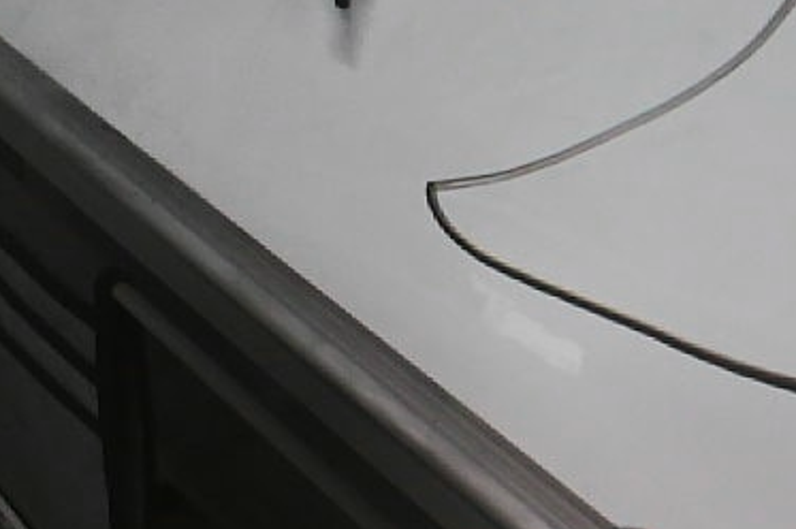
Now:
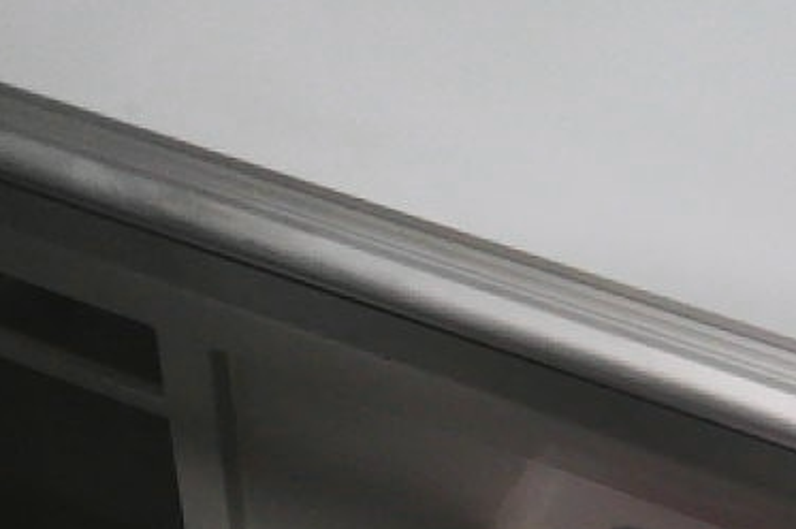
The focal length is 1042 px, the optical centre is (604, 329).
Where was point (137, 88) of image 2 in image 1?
[600, 474]
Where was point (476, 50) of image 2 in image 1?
out of view
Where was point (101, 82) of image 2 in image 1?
[573, 458]
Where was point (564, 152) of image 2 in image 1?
out of view
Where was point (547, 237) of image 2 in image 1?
out of view
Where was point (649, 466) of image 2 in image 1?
out of view
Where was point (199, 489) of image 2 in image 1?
out of view
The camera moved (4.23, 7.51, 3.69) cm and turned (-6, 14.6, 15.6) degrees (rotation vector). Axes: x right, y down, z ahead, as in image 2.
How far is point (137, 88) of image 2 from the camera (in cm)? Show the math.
In image 1: (600, 474)
Lens distortion: small
Without the rotation = (600, 474) rotated by (6, -14.6, -15.6) degrees = (359, 400)
Shift in y = 400 − 88 = 312 px
Pixels from centre = 400 − 329 = 71 px
Depth = (focal length × move down − pixels from centre × move ahead) ÷ shift = (1042 × 7.51 − 71 × 3.69) ÷ 312 = (7825.42 − 261.99) ÷ 312 = 7563.43 ÷ 312 = 24.2 cm
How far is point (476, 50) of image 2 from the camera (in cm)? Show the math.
In image 1: out of view, so can't triangulate
Depth ≈ 23.2 cm
